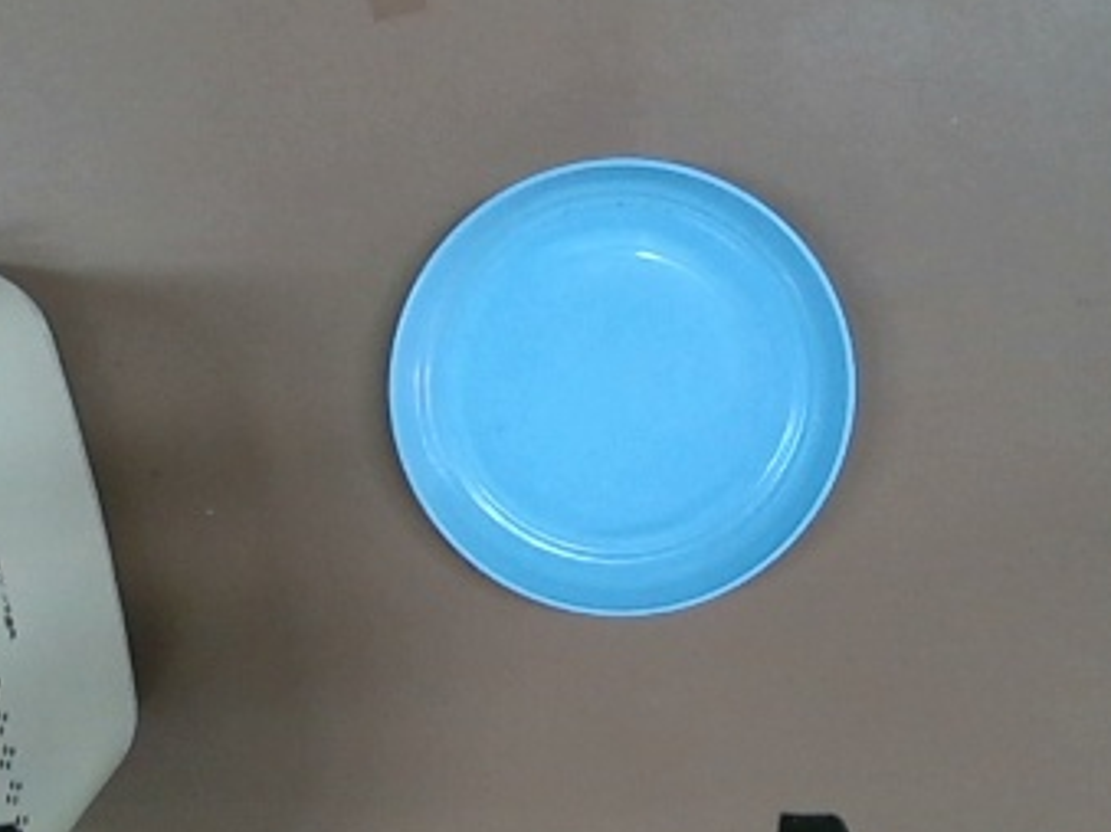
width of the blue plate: 19.9 cm
